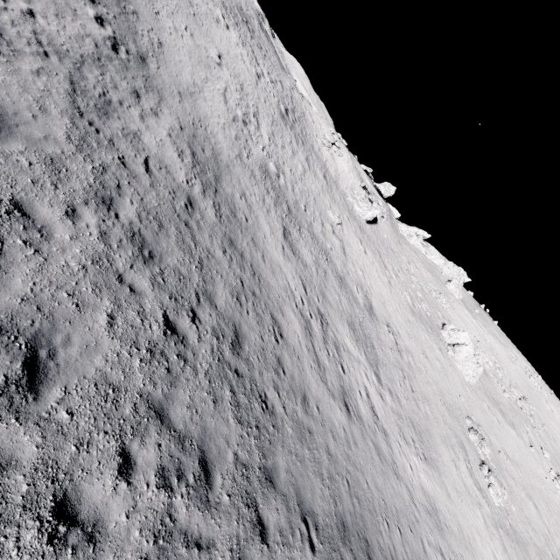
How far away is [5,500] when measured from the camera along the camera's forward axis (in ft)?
12.8

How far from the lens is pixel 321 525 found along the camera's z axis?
8.81m

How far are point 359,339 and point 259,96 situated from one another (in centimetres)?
2375

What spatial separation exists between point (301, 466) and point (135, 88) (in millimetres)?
16070

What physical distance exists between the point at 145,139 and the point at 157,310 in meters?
7.44

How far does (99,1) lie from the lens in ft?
39.8

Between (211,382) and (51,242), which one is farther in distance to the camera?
(211,382)

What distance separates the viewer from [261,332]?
1138 cm

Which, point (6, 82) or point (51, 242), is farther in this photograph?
point (6, 82)

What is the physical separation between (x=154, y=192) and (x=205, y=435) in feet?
26.3

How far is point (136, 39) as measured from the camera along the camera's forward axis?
1345 centimetres

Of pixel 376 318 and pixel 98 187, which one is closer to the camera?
pixel 98 187

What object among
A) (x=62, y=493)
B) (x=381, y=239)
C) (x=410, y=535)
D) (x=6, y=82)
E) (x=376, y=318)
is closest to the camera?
(x=62, y=493)

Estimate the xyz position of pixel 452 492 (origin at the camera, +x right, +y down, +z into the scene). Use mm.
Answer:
(11601, 14245, 18797)

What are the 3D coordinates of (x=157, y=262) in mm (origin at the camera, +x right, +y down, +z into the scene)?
(-3709, -518, 8508)

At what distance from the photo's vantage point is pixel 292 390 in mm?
11195

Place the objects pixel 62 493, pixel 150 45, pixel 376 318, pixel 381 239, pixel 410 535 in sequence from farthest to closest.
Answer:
pixel 381 239
pixel 376 318
pixel 150 45
pixel 410 535
pixel 62 493

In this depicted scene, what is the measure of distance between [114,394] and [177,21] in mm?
22857

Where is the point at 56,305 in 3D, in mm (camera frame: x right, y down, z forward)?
(-4491, 519, 5625)

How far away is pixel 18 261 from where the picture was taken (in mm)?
5453

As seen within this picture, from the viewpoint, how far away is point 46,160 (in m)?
7.03

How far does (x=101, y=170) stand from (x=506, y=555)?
106 feet

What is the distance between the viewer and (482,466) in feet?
75.8
